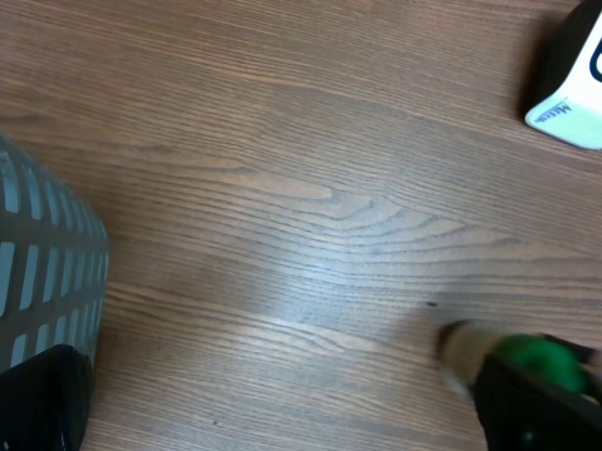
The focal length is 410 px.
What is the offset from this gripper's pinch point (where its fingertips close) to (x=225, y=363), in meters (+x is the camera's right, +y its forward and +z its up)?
(-0.059, 0.248, -0.084)

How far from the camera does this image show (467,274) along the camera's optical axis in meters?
0.385

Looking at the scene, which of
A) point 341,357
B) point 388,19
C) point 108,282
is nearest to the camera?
point 108,282

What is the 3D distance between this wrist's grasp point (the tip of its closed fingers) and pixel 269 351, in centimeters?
26.6

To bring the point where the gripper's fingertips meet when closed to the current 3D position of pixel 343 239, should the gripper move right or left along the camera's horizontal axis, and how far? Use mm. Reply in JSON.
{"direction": "right", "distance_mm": 43}

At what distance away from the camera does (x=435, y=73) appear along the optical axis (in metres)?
0.397

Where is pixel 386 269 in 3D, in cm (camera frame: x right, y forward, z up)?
(7.7, 37.3, -4.0)

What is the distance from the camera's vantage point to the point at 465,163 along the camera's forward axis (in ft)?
1.294

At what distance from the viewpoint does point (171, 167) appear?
0.349m

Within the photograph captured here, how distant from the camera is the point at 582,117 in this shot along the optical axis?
36.5cm

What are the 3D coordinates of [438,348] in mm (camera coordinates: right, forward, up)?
(124, 374, -112)

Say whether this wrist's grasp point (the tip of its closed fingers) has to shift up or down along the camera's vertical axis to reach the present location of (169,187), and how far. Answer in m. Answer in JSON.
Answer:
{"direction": "up", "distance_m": 0.067}

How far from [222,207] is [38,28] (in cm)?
22.4

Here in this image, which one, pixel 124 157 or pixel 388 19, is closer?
pixel 124 157

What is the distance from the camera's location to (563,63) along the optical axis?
36.6 cm

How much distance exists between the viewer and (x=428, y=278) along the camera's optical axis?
0.378m

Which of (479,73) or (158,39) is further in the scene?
(479,73)

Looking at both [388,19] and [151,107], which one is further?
[388,19]

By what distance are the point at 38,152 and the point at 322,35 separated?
274 millimetres

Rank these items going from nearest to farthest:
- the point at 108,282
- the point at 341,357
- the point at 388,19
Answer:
the point at 108,282
the point at 341,357
the point at 388,19

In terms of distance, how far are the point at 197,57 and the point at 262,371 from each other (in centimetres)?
28.4

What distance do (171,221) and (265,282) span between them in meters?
0.097

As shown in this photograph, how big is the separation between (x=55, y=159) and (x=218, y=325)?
0.198 m

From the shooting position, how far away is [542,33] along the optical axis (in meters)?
0.420

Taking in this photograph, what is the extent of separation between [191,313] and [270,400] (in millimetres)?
100

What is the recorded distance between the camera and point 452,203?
1.274 feet

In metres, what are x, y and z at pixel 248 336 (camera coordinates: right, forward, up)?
(-0.045, 0.348, -0.095)
